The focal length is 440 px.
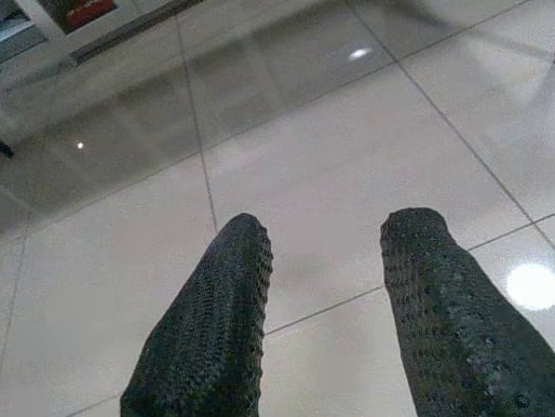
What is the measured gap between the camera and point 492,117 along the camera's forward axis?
859 mm

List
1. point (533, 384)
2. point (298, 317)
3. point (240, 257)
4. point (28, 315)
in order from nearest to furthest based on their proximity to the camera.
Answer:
point (533, 384) < point (240, 257) < point (298, 317) < point (28, 315)

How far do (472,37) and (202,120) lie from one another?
70.7 cm

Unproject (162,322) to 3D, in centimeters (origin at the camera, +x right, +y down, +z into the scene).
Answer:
(-1.8, 1.8, 6.8)

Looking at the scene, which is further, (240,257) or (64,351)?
(64,351)

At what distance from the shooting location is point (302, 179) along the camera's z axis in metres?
0.943

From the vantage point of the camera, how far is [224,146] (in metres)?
1.097

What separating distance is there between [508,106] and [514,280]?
0.379 metres

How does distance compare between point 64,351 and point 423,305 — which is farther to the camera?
point 64,351

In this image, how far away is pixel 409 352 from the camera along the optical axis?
84 mm

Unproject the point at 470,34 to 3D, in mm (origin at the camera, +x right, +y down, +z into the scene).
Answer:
(455, -412, 1000)

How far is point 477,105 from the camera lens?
88.6 cm

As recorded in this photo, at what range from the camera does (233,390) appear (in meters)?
0.060

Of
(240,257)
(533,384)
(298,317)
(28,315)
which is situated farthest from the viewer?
(28,315)

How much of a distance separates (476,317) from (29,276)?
1.222 m

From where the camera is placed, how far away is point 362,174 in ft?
2.937

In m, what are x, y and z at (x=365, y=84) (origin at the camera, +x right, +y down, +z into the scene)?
(0.211, -0.297, 1.035)

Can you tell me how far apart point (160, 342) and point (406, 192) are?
0.820 metres

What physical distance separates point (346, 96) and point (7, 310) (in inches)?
37.67

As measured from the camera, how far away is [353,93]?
103.4cm

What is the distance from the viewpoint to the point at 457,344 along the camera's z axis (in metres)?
0.060

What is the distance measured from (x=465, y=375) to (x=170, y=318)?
0.043 m

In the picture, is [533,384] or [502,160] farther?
[502,160]
